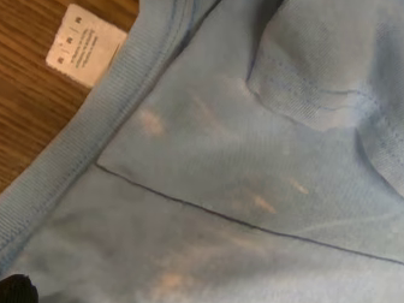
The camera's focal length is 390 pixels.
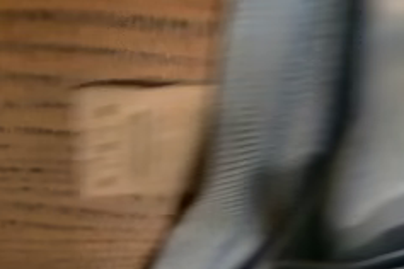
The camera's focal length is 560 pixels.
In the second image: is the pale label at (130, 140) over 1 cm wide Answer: yes
